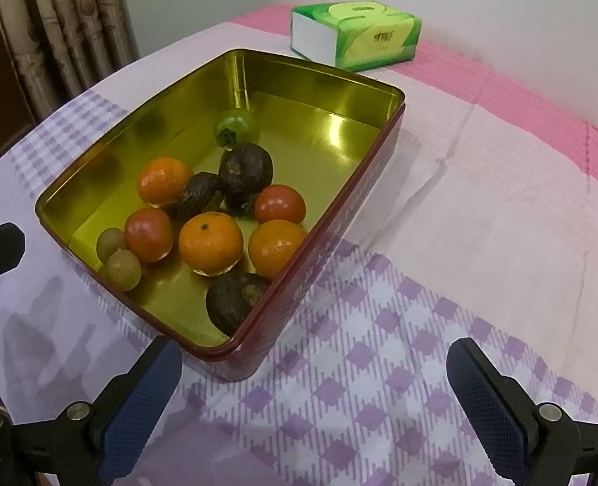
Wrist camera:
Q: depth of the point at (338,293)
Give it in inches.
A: 7.8 inches.
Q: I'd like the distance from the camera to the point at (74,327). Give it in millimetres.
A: 183 millimetres.
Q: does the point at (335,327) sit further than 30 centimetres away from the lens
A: No.
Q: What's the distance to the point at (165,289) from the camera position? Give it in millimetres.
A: 198 millimetres.
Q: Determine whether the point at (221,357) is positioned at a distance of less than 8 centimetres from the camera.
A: No.
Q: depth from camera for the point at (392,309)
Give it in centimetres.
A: 19.1 centimetres.
